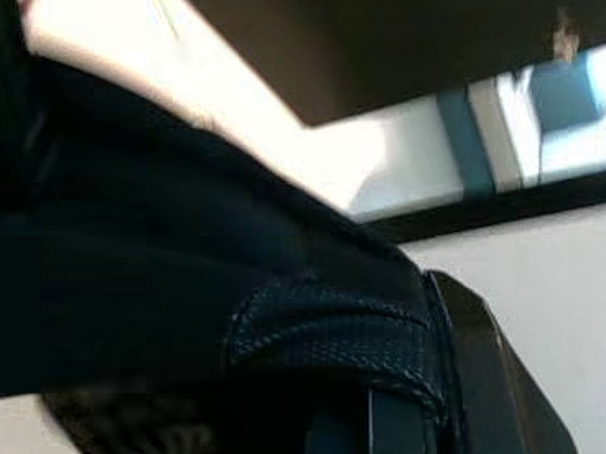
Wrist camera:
Input: From the camera, how far is the spot at pixel (x=455, y=384)?
1. 156 mm
2. 76 mm
Output: 2. 76 mm
Input: What is the distance between the camera and the spot at pixel (x=519, y=408)?
1. 36 mm
2. 337 mm
3. 160 mm
4. 75 mm
Output: 4. 75 mm
Input: For this image, determine the depth of the spot at pixel (x=321, y=408).
1. 74 mm
2. 247 mm
3. 110 mm
4. 165 mm
Output: 1. 74 mm
Input: What is the distance between the camera and the spot at pixel (x=400, y=351)?
1. 77 mm
2. 110 mm
Output: 1. 77 mm
Input: Camera distance of the spot at pixel (x=489, y=407)?
1. 74 mm
2. 35 mm
3. 155 mm
Output: 1. 74 mm
